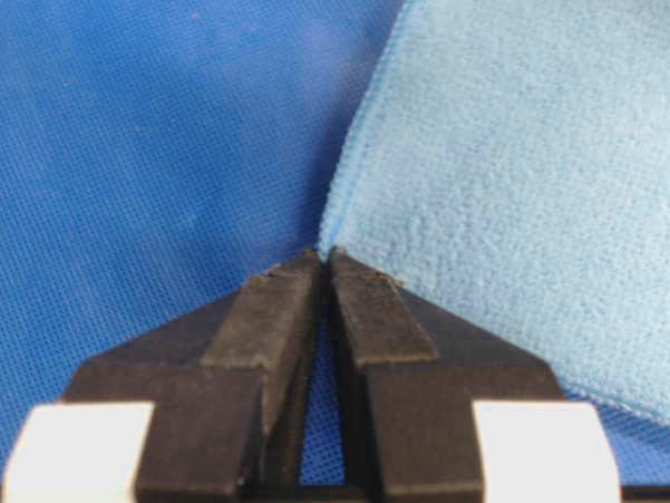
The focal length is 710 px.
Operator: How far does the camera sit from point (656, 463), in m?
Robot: It's about 0.151 m away.
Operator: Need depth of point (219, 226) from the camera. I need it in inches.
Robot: Point (219, 226) sits about 5.9 in away.
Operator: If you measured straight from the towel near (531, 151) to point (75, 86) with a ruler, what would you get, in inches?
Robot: Estimated: 4.2 in.
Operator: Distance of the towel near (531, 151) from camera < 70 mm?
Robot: nope
